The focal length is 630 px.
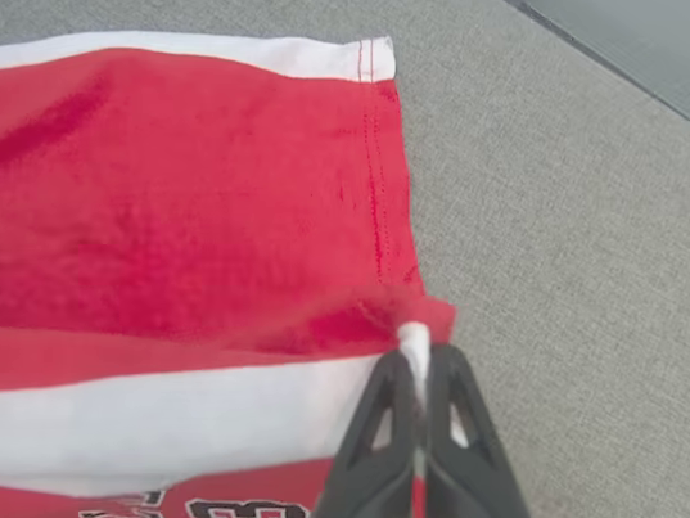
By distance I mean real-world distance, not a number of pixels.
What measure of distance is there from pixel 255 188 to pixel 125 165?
5.0 centimetres

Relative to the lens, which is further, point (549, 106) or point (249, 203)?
point (549, 106)

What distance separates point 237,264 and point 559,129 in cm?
17.2

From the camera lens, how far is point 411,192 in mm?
282

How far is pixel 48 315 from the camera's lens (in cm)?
23.6

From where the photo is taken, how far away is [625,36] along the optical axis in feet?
2.032

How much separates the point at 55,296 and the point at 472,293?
16.1cm

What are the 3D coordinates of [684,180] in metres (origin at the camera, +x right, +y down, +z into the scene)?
(0.172, -0.040, 0.310)

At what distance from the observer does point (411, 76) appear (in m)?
0.306

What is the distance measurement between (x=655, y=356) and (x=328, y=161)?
16.9 cm

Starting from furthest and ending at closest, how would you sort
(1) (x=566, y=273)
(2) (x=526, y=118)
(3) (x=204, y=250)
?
(2) (x=526, y=118) > (1) (x=566, y=273) > (3) (x=204, y=250)

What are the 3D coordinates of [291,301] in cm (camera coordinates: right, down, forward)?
(-2.1, 1.7, 24.8)

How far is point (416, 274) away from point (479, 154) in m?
0.072

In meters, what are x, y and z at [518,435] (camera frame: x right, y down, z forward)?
(0.071, 0.072, 0.250)

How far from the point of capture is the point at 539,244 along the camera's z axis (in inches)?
11.09

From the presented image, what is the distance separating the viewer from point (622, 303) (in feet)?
0.910

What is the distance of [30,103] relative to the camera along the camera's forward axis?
260 millimetres

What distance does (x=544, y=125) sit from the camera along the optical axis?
0.309 metres

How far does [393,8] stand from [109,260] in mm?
185

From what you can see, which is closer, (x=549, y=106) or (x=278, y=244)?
(x=278, y=244)

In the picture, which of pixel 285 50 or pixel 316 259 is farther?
pixel 285 50

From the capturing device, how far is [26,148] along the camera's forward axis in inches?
10.12

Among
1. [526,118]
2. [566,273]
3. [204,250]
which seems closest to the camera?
[204,250]
